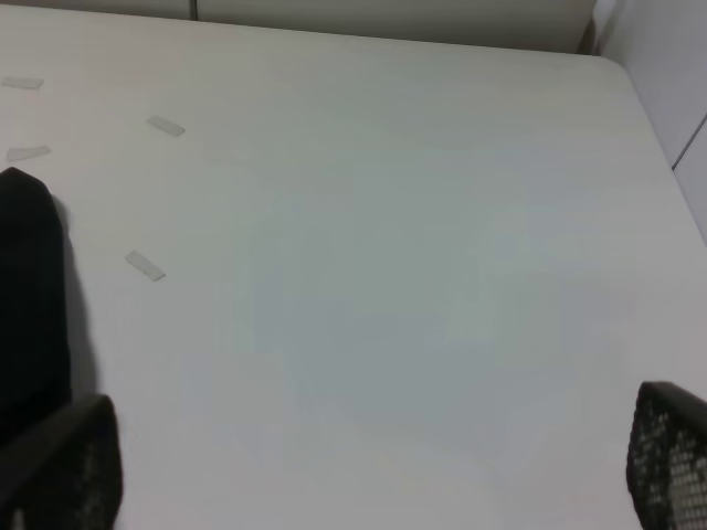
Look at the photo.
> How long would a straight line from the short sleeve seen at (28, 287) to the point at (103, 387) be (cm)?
7.7cm
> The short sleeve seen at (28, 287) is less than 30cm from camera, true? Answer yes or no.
No
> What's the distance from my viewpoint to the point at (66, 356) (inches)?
15.4in
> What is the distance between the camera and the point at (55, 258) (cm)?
43.4cm
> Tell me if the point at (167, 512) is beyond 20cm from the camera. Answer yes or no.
Yes
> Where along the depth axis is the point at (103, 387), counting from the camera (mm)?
391mm
